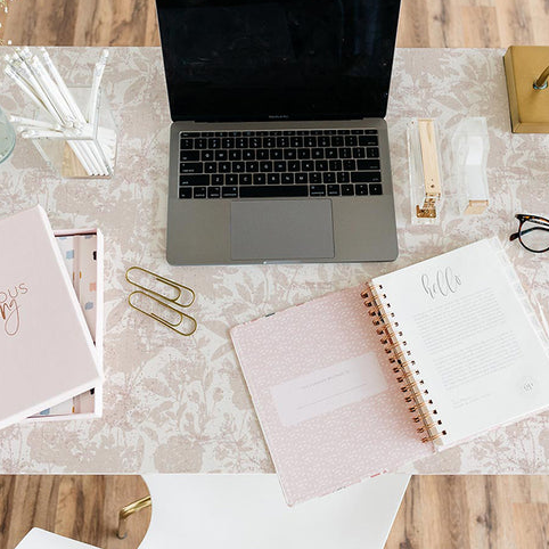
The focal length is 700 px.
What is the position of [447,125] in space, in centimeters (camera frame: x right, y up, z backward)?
(29, 25, -115)

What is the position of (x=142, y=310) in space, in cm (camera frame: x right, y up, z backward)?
(-20, -5, -104)

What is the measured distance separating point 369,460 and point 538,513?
0.86 metres

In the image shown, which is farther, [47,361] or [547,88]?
[547,88]

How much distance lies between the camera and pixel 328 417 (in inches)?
39.2

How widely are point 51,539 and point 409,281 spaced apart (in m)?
0.64

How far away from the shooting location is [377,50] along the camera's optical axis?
99cm

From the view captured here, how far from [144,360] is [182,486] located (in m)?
0.29

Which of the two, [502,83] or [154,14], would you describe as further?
[154,14]

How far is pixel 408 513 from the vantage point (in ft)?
5.32

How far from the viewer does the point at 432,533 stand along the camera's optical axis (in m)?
1.61

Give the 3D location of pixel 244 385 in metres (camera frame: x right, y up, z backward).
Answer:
(-0.04, -0.16, -1.01)

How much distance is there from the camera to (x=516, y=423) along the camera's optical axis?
994 millimetres

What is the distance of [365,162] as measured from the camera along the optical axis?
1.10 metres

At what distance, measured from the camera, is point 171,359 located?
40.3 inches

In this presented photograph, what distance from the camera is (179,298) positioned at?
105cm

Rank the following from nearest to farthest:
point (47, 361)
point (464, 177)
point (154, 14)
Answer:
point (47, 361), point (464, 177), point (154, 14)

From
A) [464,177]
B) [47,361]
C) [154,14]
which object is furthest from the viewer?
[154,14]

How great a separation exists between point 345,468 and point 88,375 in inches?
14.6

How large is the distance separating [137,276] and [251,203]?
0.21 meters

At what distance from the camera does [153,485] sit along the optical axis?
1192 millimetres

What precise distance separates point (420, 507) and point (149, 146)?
3.43 feet

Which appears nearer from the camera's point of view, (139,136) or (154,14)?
(139,136)
